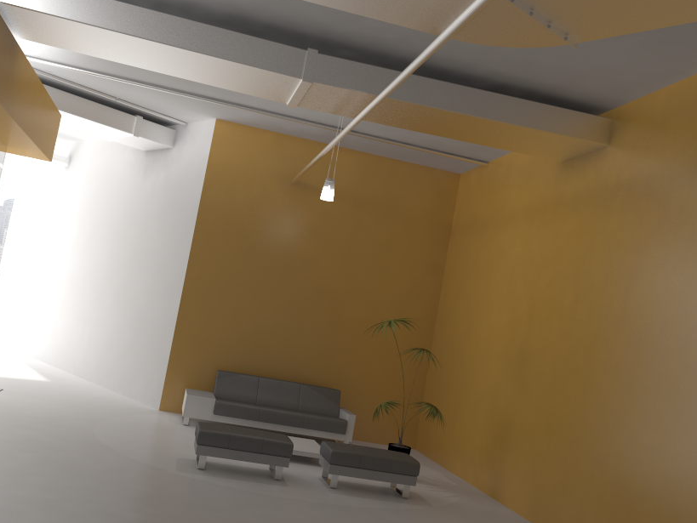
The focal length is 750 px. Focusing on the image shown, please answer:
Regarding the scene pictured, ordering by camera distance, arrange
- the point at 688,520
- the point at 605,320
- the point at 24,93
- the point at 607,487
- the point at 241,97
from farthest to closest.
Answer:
1. the point at 241,97
2. the point at 24,93
3. the point at 605,320
4. the point at 607,487
5. the point at 688,520

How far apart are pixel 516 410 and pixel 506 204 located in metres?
2.91

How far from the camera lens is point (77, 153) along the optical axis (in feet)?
50.1

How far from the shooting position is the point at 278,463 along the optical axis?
25.8 ft

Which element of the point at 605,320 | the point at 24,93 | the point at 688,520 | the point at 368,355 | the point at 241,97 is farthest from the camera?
the point at 368,355

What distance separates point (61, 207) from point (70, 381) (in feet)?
14.3

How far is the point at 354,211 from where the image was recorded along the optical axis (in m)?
12.0

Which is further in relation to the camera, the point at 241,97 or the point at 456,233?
the point at 456,233

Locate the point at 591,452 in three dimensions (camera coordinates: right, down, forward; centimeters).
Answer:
(233, 184, 733)

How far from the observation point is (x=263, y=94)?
8.15 metres

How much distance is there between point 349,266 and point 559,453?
4954 millimetres

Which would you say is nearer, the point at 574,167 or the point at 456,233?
the point at 574,167

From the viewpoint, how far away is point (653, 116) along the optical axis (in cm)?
743

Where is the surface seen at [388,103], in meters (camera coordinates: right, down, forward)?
(0.41, -1.62, 7.75)

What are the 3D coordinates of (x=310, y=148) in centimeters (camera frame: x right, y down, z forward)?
(-60, -178, 1185)

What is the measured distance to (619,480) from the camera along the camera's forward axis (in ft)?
22.5

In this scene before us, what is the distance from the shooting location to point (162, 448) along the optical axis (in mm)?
8415

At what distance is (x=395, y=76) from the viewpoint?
24.9 ft

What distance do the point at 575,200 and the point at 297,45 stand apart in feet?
11.6

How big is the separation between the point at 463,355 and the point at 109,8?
6.60 metres

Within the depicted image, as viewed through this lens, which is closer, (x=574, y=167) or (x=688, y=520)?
(x=688, y=520)

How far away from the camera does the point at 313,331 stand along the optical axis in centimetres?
1173

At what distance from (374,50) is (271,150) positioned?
4332 mm
